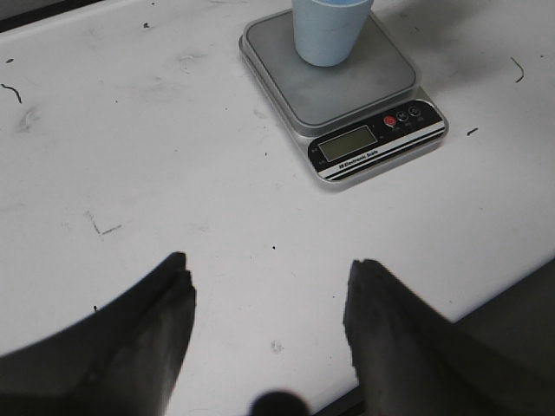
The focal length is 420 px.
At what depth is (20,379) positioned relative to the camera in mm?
62

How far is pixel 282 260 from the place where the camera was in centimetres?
36.7

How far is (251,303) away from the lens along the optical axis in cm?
34.9

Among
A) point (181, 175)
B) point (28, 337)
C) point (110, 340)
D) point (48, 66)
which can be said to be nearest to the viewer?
point (110, 340)

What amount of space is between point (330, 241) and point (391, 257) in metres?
0.054

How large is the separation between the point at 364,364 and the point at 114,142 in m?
0.368

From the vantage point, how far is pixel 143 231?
374 mm

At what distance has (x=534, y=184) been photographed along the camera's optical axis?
16.24 inches

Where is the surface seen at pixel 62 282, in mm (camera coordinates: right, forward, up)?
(-177, 351, -77)

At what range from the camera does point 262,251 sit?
0.370m

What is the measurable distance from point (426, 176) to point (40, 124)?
380mm

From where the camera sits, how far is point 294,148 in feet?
1.373

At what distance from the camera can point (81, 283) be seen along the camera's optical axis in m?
0.352

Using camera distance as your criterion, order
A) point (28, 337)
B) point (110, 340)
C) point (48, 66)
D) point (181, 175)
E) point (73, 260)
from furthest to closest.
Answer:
point (48, 66), point (181, 175), point (73, 260), point (28, 337), point (110, 340)

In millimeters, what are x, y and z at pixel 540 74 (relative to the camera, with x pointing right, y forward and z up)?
(293, 478, 128)

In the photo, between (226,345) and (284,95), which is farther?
(284,95)

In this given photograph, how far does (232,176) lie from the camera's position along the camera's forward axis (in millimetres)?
403

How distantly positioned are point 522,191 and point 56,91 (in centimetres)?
47.2

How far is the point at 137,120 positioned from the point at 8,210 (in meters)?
0.139

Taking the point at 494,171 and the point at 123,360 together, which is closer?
the point at 123,360

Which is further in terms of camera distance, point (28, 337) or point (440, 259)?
point (440, 259)

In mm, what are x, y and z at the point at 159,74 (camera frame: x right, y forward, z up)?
(-126, 456, 121)

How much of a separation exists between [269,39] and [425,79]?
0.176m
